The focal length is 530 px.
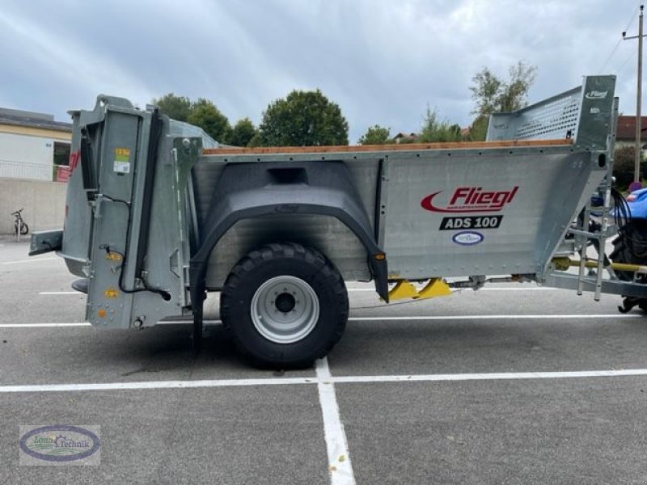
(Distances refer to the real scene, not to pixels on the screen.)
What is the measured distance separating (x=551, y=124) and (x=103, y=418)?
4.71 m

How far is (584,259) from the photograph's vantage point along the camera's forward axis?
200 inches

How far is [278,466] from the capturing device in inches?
118

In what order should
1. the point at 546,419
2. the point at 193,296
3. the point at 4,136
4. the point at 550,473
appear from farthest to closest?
1. the point at 4,136
2. the point at 193,296
3. the point at 546,419
4. the point at 550,473

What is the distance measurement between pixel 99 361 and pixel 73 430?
1.39 m

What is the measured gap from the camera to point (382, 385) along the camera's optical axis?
4.19m

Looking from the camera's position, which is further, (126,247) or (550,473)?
(126,247)

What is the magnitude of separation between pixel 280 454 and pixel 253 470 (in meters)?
0.21

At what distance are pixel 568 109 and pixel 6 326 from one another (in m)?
6.32

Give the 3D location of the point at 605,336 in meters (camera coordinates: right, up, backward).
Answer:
(2.98, -1.00, -5.61)

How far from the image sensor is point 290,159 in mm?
4293

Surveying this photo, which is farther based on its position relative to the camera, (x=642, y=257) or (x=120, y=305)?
(x=642, y=257)

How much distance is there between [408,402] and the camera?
12.6 feet

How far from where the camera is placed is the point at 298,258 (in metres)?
4.21

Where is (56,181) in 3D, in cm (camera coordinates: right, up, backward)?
(-1014, 232, -2011)

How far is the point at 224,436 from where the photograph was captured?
333 cm

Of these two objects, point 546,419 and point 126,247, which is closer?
point 546,419

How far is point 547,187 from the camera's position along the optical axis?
4734mm

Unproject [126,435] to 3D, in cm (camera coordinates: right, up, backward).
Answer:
(-124, -121, -334)

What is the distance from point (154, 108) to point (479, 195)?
2.83 meters

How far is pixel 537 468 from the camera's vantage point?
297cm

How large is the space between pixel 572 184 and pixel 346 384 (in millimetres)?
2668

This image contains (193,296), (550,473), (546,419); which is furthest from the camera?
(193,296)
